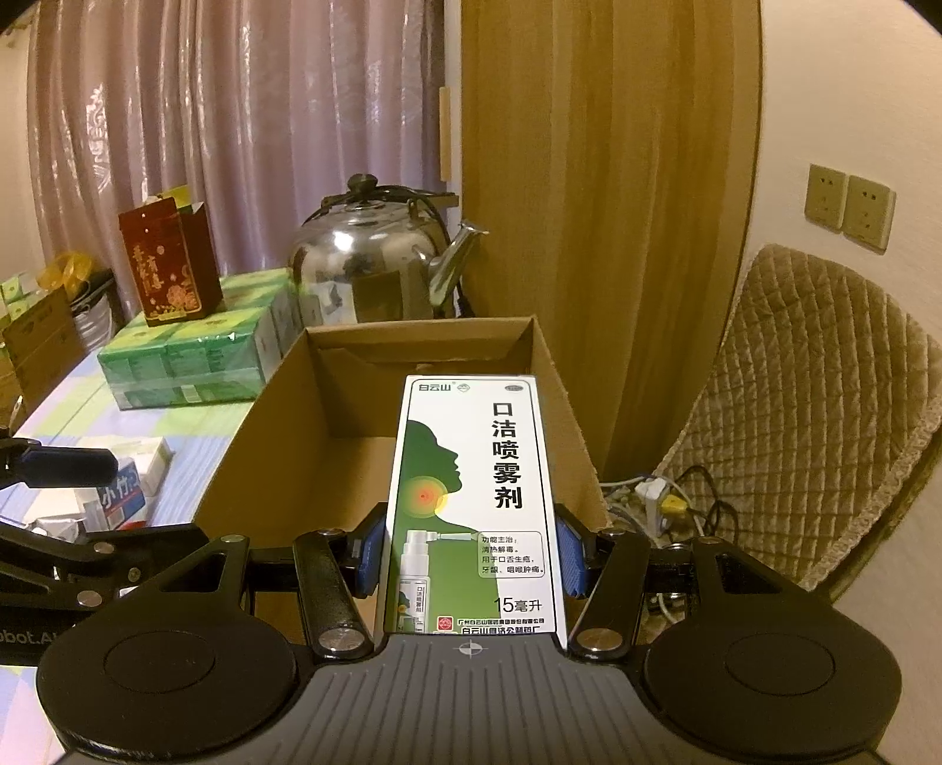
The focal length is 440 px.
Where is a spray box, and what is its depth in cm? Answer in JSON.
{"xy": [472, 554], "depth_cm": 11.7}
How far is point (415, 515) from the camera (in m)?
0.125
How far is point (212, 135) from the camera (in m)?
1.071
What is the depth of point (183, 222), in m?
0.422
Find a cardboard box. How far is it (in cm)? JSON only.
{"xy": [309, 461], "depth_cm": 37.9}
